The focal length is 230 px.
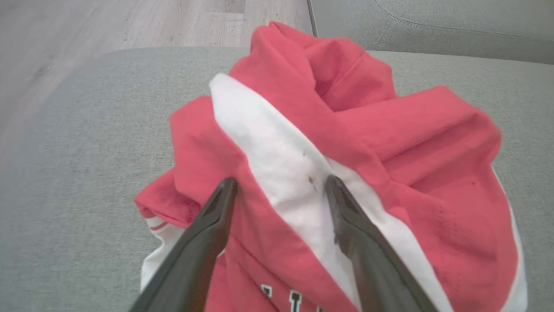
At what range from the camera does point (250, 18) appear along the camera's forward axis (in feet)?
3.171

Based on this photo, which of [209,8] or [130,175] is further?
[209,8]

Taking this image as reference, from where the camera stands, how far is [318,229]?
0.312ft

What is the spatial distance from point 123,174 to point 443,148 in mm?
225

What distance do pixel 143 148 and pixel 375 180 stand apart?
0.188 meters

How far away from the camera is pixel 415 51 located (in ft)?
1.450

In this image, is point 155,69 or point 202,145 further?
point 155,69

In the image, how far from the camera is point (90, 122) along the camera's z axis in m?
0.216

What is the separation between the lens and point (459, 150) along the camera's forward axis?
0.122 m

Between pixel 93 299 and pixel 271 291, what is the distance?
12.5 centimetres

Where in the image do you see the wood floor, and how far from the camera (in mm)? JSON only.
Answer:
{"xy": [95, 17], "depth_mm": 905}

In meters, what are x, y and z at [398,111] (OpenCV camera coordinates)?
(0.063, -0.023, 0.119)

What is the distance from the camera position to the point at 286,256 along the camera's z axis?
9.3 centimetres

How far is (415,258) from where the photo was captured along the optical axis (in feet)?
0.287

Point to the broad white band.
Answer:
(280, 156)

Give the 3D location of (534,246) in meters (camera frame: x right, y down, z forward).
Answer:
(0.200, 0.070, 0.164)

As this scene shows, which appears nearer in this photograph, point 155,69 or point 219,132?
point 219,132

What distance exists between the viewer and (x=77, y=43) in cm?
81.8

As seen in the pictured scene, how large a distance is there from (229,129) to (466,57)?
37.6 cm

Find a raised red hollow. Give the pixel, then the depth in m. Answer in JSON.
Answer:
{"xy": [327, 79], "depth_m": 0.127}
